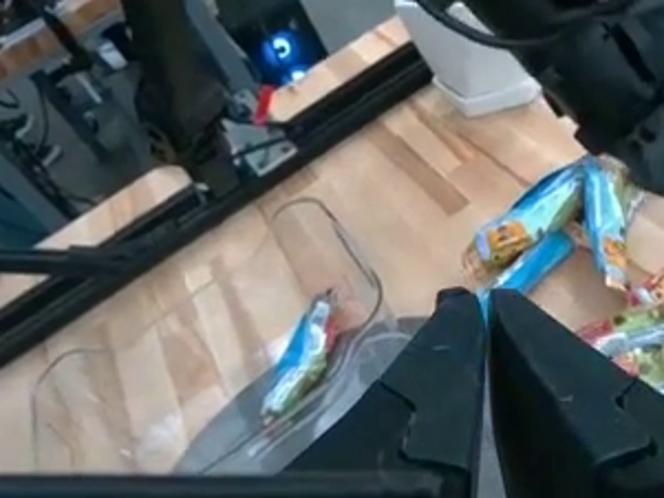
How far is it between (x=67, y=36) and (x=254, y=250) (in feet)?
3.563

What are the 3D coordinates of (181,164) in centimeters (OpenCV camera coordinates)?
(-15.2, -8.9, 76.7)

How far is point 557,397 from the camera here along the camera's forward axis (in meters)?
0.071

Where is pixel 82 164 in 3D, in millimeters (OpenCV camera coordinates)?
(-952, -335, 2920)

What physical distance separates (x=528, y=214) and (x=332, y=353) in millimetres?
191

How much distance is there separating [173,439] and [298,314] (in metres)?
0.142

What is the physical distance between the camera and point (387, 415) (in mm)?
69

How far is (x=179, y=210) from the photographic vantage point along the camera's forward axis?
2.680 feet

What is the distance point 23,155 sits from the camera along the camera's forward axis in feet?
6.045

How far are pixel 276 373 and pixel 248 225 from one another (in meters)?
0.222

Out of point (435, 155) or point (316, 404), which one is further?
point (435, 155)

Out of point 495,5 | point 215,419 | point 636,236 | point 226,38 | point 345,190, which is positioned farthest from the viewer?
point 226,38

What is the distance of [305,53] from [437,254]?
1.641m

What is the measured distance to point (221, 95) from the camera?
29.13 inches

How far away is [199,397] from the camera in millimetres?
631

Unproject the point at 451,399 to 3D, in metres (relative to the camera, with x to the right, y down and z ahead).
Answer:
(0.012, 0.015, 0.071)

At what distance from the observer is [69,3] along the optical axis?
159.4 cm

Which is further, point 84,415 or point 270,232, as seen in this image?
point 270,232

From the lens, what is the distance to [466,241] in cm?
61.0

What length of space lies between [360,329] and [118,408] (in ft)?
0.767

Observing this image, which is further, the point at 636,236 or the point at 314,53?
the point at 314,53

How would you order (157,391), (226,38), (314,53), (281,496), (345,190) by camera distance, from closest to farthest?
(281,496), (157,391), (345,190), (226,38), (314,53)

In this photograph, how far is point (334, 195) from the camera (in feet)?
2.420
